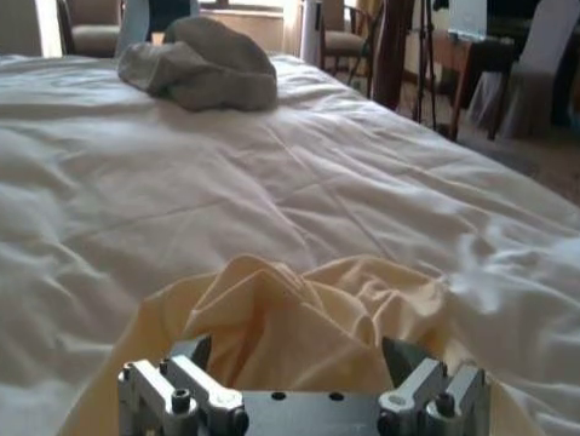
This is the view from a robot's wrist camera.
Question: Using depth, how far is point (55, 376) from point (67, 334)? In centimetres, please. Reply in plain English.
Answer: My estimate is 3.9 centimeters.

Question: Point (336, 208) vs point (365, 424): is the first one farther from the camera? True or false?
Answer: True.

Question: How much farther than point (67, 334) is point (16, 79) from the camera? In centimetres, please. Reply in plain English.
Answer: 59.7 centimeters behind.

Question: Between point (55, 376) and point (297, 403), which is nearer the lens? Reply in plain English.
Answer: That's point (297, 403).

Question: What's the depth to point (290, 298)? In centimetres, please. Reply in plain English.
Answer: Its depth is about 31.3 centimeters.

